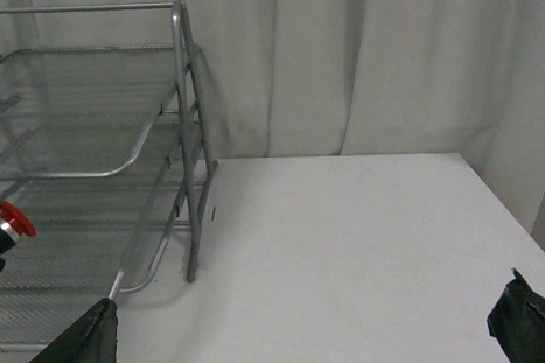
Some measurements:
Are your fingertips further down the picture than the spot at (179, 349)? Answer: No.
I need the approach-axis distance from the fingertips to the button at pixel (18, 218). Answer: 23 centimeters.
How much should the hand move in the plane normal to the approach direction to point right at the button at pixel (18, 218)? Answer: Left 19 centimeters / down 13 centimeters.
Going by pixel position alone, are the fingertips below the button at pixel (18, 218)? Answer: Yes.
